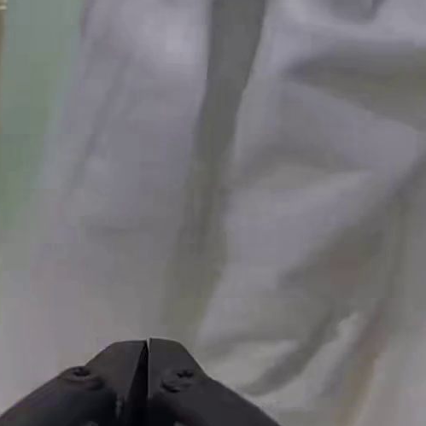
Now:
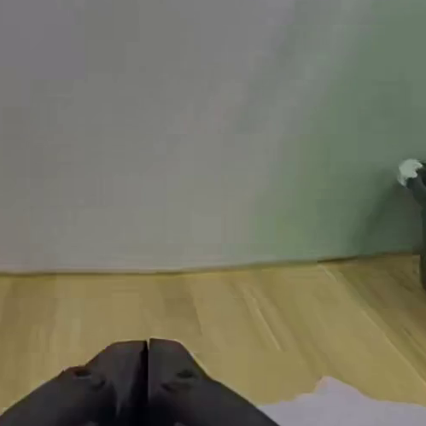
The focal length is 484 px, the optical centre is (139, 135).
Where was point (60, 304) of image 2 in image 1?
out of view
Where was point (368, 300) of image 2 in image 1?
out of view
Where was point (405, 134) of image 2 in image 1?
out of view
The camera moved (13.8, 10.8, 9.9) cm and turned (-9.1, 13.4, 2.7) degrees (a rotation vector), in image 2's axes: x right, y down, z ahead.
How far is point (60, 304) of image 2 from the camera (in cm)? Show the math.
Match in image 1: out of view, so can't triangulate
Estimated depth ≈ 54.7 cm
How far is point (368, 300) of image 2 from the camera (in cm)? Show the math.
Match in image 1: out of view, so can't triangulate
Estimated depth ≈ 55.5 cm
